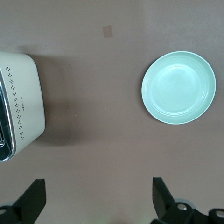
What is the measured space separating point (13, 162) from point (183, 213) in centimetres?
64.0

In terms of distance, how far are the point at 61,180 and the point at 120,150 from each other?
0.232 meters

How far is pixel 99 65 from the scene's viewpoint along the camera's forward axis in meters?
0.513

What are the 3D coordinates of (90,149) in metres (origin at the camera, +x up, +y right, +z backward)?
(-0.120, -0.069, -0.576)

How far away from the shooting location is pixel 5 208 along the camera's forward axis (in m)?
0.105

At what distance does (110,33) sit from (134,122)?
262 mm

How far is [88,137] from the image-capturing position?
56.6 cm

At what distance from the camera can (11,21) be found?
0.500 meters

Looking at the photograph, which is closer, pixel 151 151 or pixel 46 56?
pixel 46 56

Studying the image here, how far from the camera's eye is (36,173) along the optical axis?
61.0 cm

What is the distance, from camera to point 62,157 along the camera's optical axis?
23.16 inches

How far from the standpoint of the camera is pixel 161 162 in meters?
0.571

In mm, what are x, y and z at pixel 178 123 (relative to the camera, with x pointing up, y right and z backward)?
(-33, 191, -516)

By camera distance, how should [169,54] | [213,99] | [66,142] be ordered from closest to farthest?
1. [169,54]
2. [213,99]
3. [66,142]

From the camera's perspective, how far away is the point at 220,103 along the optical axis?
516 millimetres

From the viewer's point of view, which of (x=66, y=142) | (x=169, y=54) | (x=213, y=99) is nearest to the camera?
(x=169, y=54)

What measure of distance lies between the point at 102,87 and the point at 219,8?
36.3 cm

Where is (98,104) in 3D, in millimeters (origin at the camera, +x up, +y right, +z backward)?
(21, -41, -540)

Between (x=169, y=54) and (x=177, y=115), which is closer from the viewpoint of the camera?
(x=169, y=54)

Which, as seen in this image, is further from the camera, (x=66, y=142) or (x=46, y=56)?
(x=66, y=142)

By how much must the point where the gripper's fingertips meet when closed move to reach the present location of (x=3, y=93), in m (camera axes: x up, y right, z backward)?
(0.101, -0.210, -0.202)

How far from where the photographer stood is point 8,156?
39.9 centimetres

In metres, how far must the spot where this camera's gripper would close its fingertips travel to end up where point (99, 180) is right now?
0.468

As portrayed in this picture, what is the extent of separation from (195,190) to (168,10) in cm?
55.0

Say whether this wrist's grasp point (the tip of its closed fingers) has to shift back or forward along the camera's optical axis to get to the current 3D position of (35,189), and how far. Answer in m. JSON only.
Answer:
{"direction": "back", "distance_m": 0.033}

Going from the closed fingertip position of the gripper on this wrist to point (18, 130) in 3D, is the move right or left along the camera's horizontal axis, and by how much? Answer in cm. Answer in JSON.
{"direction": "left", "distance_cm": 20.1}

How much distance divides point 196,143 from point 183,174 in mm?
114
